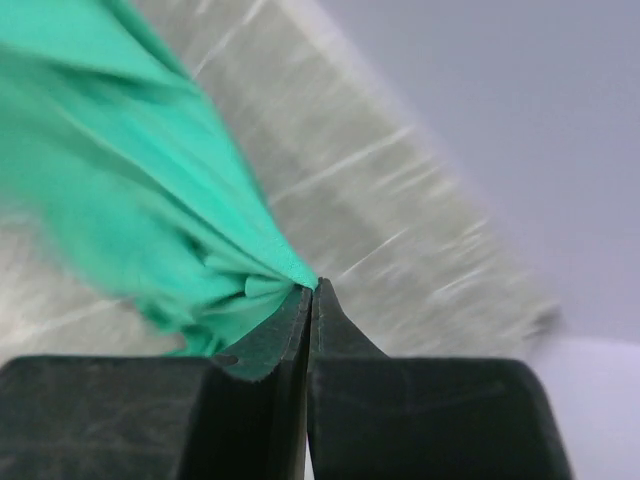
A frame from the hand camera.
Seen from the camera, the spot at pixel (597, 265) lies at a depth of 45.0 centimetres.
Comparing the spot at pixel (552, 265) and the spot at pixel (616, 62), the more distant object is the spot at pixel (552, 265).
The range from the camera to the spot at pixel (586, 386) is 48.3 centimetres.
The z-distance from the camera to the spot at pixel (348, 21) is 46.3 centimetres.
